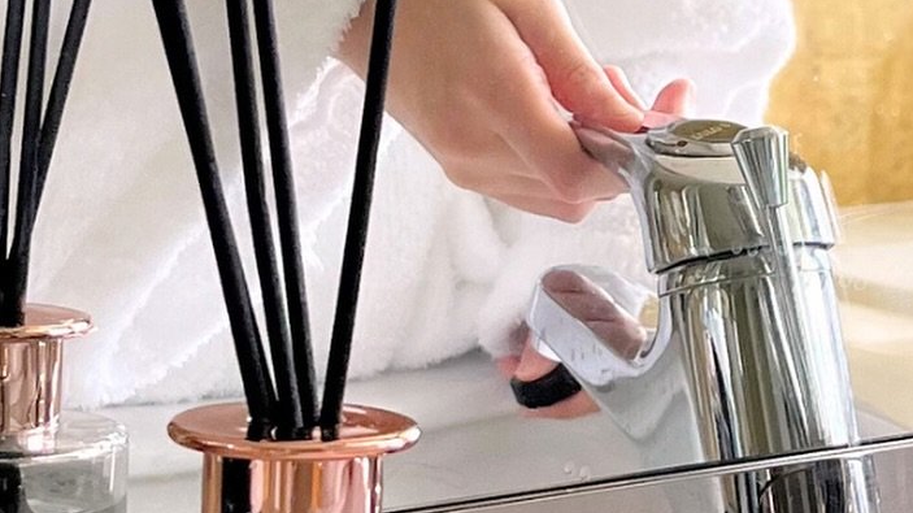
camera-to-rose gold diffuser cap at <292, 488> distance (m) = 0.632
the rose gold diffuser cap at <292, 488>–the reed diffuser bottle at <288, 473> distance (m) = 0.003
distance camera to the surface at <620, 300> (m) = 0.847
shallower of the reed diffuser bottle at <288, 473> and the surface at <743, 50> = reed diffuser bottle at <288, 473>
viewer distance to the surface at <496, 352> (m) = 0.845
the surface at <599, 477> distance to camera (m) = 0.859
